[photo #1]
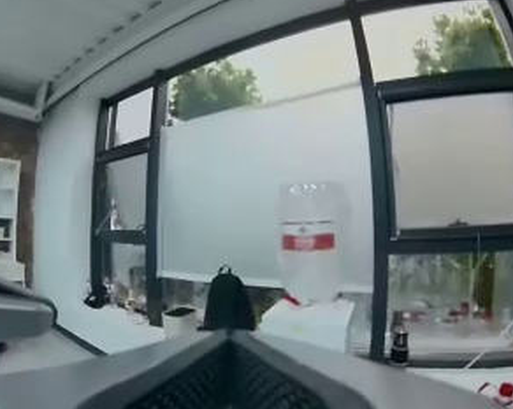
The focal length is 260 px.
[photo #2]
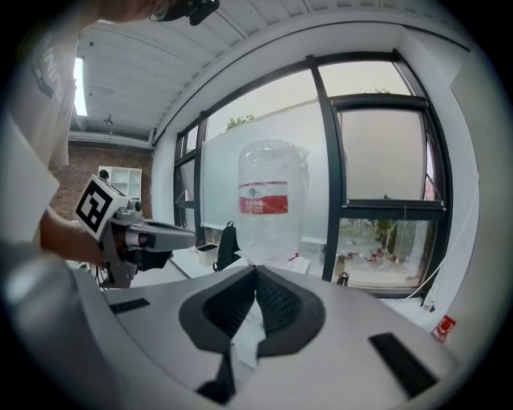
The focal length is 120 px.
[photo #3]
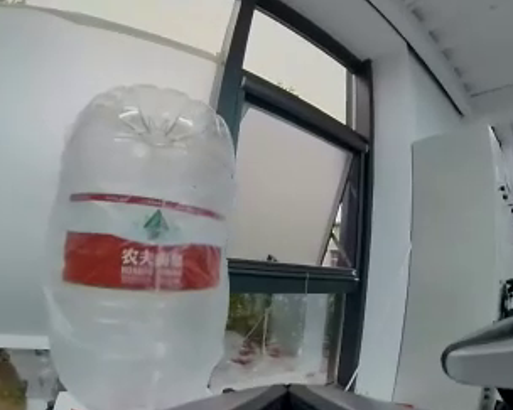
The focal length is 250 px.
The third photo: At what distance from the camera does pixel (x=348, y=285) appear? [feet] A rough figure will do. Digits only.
4
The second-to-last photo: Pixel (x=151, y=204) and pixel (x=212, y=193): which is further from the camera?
pixel (x=151, y=204)
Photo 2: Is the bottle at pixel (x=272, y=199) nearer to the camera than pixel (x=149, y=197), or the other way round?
bottle at pixel (x=272, y=199)
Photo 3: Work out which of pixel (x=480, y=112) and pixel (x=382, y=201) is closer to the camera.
pixel (x=382, y=201)
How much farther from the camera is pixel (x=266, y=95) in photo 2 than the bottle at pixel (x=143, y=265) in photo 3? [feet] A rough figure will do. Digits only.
3
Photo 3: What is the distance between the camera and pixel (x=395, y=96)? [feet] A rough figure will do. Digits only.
5
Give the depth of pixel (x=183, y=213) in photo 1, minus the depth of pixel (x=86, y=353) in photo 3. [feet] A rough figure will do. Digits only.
6
